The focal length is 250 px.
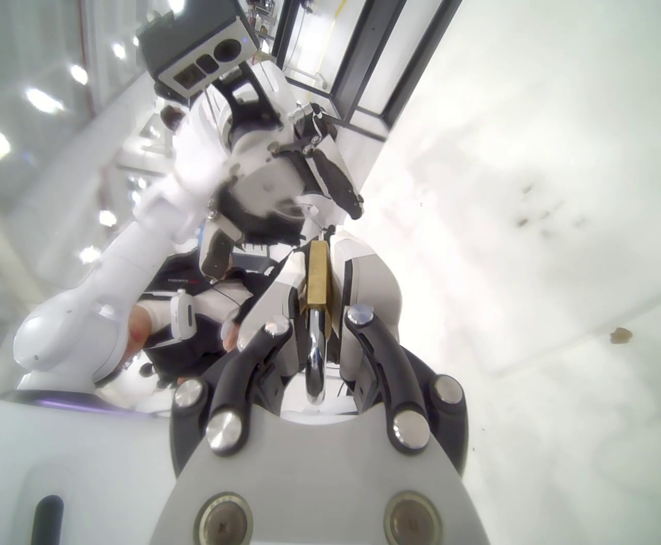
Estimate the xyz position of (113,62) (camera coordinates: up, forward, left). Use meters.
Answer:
(3.150, 3.496, 3.359)

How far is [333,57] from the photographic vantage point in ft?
8.313

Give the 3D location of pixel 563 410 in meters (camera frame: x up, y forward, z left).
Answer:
(-0.120, 0.187, -0.192)

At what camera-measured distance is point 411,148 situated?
0.390m

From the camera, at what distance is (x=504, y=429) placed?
227mm

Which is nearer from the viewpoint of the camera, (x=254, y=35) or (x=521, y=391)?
(x=254, y=35)

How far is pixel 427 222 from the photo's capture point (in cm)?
34.6

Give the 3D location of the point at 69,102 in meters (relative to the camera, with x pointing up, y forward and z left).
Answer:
(2.307, 3.164, 3.702)

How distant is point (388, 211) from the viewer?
1.422ft

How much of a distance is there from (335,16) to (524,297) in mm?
3484

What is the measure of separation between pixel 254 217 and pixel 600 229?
28.0 cm

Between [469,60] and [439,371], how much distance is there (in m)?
0.399

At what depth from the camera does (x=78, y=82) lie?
124.61 inches

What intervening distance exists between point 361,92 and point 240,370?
1.227 meters

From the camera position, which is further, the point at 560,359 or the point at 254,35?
the point at 560,359

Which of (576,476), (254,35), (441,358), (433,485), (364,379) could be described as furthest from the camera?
(441,358)

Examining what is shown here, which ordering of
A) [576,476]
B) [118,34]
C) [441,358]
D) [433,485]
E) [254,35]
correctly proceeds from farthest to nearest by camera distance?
[118,34], [441,358], [576,476], [254,35], [433,485]

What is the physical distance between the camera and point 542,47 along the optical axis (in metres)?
0.220

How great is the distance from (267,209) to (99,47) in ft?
17.810

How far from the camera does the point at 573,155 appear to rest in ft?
0.645

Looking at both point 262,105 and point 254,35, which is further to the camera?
point 262,105

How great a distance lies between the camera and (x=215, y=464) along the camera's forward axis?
52mm

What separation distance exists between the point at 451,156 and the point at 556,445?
1.047 feet
